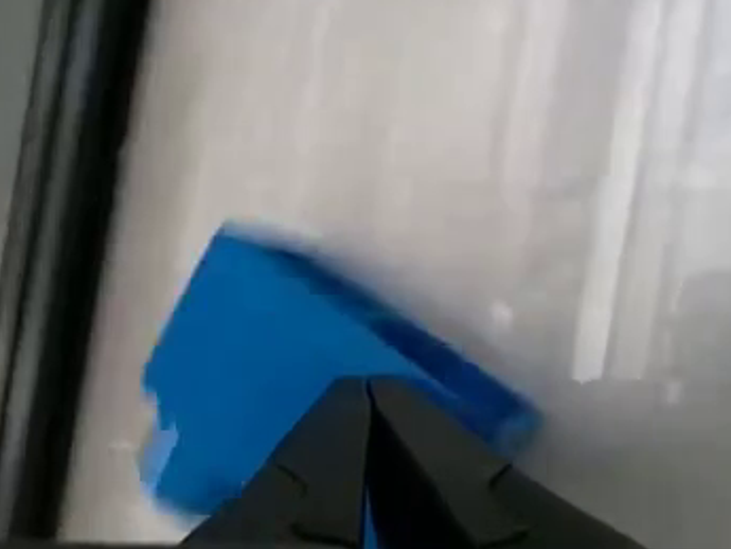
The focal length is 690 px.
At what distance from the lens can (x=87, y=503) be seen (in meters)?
0.17

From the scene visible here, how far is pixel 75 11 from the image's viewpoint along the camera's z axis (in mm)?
174

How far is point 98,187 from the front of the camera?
0.573 feet

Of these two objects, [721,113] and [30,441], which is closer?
[721,113]

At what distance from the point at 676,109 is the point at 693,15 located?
0.60 inches

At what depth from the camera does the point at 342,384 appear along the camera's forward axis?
10.2 centimetres

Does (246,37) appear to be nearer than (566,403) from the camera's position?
No

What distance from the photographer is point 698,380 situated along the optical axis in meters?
0.12

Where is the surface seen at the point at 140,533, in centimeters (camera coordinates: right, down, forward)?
(-5.5, 6.3, 16.1)

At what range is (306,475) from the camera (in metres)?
0.07

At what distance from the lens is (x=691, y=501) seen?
114mm

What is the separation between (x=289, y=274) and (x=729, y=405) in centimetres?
7.5

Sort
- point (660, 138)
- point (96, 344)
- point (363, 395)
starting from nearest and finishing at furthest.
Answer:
1. point (363, 395)
2. point (660, 138)
3. point (96, 344)

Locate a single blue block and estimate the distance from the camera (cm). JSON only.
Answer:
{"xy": [257, 363], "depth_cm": 12.9}

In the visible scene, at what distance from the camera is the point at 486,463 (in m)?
0.08

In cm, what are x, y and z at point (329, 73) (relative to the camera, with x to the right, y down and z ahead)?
(-0.8, -4.3, 14.7)

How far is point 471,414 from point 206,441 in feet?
0.17
